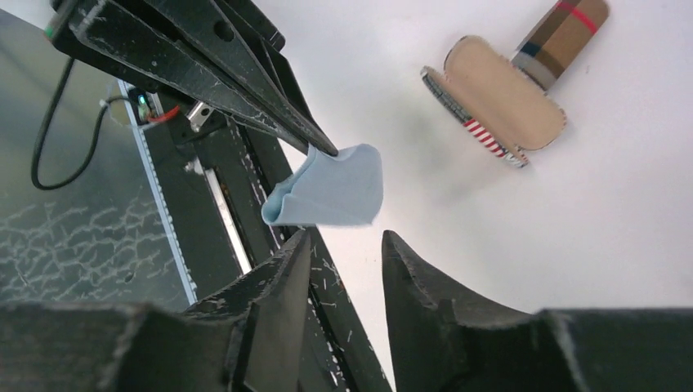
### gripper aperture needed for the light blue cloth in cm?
3.8

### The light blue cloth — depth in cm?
18.8

